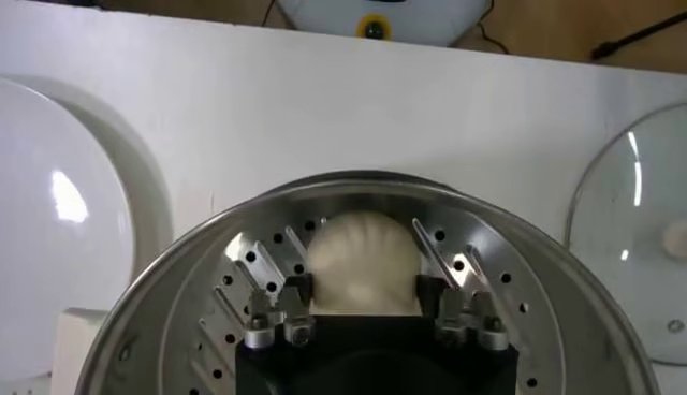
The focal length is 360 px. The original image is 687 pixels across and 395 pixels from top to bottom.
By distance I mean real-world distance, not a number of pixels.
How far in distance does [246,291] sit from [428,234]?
0.128 metres

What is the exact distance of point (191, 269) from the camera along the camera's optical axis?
22.6 centimetres

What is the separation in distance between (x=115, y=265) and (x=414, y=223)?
326mm

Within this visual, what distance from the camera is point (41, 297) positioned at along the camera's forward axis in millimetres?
389

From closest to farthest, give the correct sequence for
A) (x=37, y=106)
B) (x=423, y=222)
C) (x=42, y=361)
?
(x=423, y=222)
(x=37, y=106)
(x=42, y=361)

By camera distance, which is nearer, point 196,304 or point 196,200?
point 196,304

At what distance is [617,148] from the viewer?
0.381 m

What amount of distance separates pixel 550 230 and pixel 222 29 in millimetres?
412

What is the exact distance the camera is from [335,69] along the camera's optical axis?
1.225ft

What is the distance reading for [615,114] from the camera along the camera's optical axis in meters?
0.381

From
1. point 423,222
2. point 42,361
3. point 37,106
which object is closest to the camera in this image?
point 423,222

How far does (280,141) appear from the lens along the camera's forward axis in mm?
379

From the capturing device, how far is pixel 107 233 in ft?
1.225

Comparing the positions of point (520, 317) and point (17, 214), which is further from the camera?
point (17, 214)

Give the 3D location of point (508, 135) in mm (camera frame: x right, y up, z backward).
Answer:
(173, 71, -381)

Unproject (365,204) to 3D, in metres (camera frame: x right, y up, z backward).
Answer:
(0.012, -0.002, -0.246)

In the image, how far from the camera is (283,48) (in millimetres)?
371

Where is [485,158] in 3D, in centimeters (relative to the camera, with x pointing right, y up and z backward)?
(14.9, 4.7, -38.2)

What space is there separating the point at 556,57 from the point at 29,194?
1287 millimetres

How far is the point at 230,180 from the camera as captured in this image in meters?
0.382

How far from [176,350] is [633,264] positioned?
0.462 metres

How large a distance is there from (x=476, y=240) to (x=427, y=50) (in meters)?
0.232

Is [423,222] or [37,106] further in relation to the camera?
[37,106]
